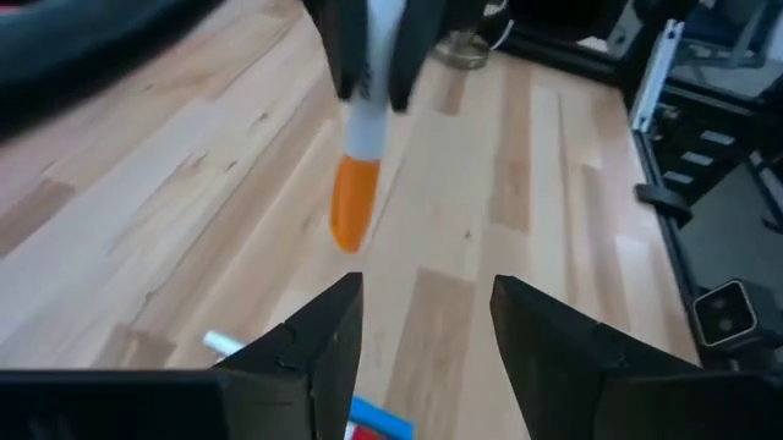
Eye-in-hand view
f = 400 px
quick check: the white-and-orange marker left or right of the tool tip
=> Left.
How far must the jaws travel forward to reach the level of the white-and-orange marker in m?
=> 0.019 m.
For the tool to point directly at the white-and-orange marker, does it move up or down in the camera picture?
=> Up.
